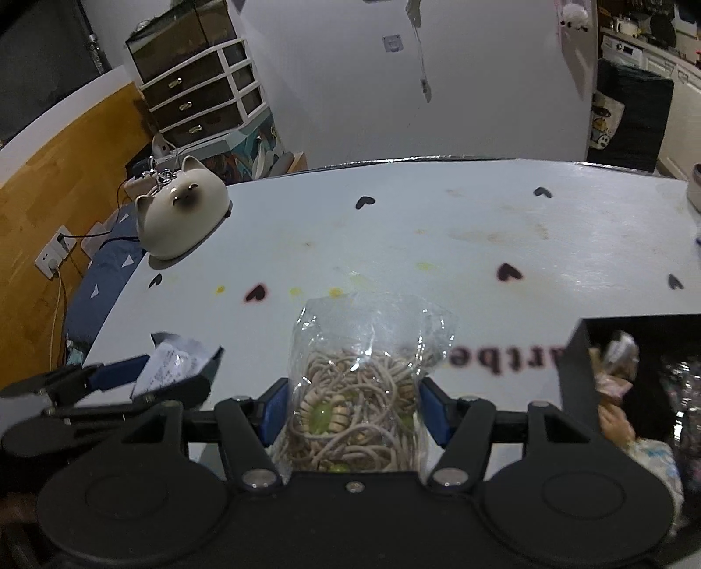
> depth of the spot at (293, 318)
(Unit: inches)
about 14.0 in
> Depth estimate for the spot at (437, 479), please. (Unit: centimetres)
about 5.4 cm
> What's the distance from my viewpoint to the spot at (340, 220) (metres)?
about 0.445 m
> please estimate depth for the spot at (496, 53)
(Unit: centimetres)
about 72.4 cm
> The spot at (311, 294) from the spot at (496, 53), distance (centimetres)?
about 98.0 cm
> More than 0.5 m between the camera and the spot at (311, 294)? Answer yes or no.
no
